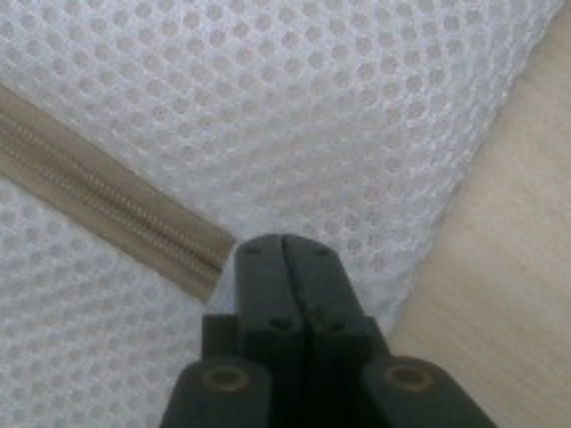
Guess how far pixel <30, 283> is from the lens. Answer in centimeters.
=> 9.6 centimeters
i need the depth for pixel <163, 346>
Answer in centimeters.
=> 9.6 centimeters
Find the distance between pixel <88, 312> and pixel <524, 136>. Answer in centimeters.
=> 8.4 centimeters
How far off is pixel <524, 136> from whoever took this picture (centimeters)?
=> 11.1 centimeters
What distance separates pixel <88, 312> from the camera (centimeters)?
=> 9.6 centimeters
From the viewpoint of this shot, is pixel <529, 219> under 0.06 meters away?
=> no
